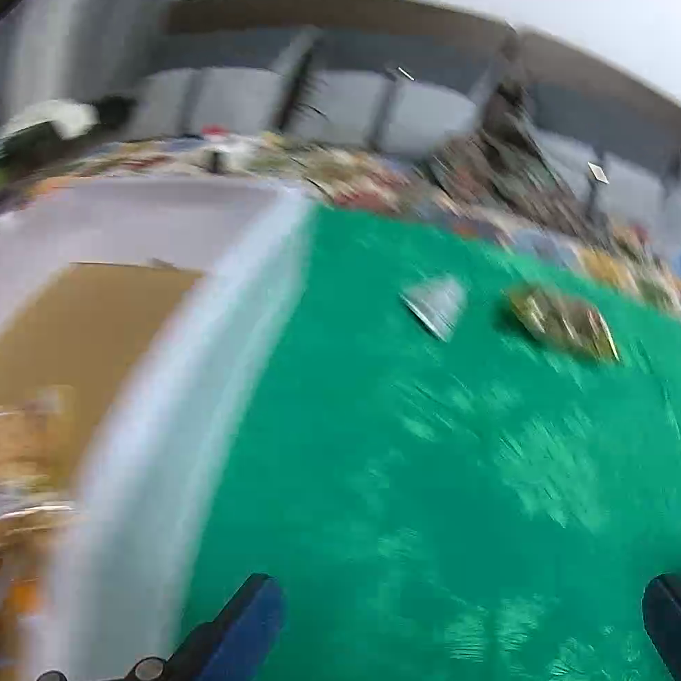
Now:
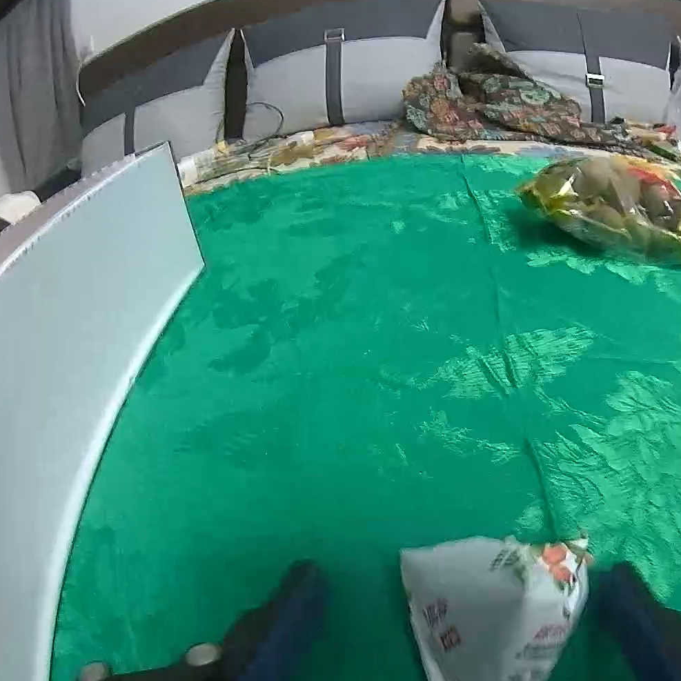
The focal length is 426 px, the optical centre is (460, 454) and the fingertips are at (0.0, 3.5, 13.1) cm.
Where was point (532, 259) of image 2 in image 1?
[503, 341]
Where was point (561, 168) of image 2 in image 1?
[535, 292]
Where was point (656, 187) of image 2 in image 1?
[586, 314]
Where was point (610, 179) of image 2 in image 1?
[558, 303]
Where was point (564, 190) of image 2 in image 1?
[530, 302]
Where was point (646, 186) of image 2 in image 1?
[580, 313]
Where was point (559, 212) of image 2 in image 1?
[524, 316]
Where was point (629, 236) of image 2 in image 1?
[563, 343]
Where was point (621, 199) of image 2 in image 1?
[563, 317]
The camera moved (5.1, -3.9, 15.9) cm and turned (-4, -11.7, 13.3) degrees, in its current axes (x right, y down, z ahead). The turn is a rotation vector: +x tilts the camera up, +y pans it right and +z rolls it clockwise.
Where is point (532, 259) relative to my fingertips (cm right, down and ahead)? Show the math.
Same point in image 1: (503, 341)
Lens distortion: too large to triangulate
Depth ≈ 22.5 cm
Right of the camera ≈ 4.1 cm
Down from the camera ≈ -11.3 cm
From the fingertips = (right, down, depth) − fingertips = (4.1, -11.3, 22.5) − (0.0, 3.5, 13.1) = (4.1, -14.8, 9.4) cm
Between the fingers? no
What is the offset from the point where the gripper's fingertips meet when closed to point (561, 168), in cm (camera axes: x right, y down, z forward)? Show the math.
Same point in image 1: (535, 292)
Lens distortion: too large to triangulate
Depth ≈ 20.4 cm
Right of the camera ≈ 5.9 cm
Down from the camera ≈ -16.9 cm
From the fingertips = (right, down, depth) − fingertips = (5.9, -16.9, 20.4) − (0.0, 3.5, 13.1) = (5.9, -20.4, 7.3) cm
Between the fingers? no
